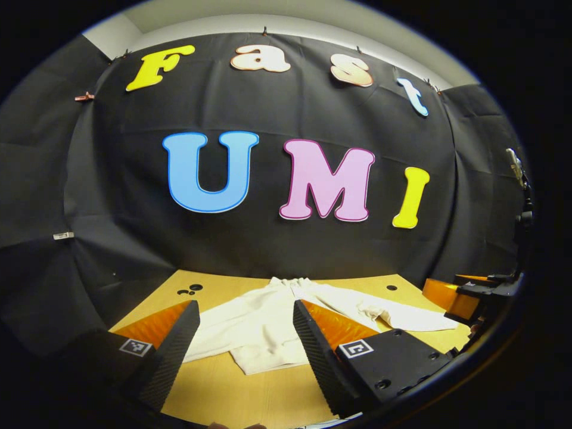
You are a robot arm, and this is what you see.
how far away is the spot at [150, 280] from the camera in this shot
A rough figure will do. Don't use digits.
Sixty-eight centimetres
how far away is the garment @ [254, 328] from the camera in this shot
A rough figure will do. Don't use digits.
Forty-five centimetres
how far away is the spot at [240, 313] from the camera in this shot
A rough figure will do. Don't use digits.
Fifty-two centimetres
how far away is the spot at [334, 268] from the camera in this shot
A rough figure will do. Don't use digits.
Eighty centimetres
how far away is the spot at [338, 238] from the camera in this shot
A rough figure will do. Don't use digits.
Seventy-four centimetres
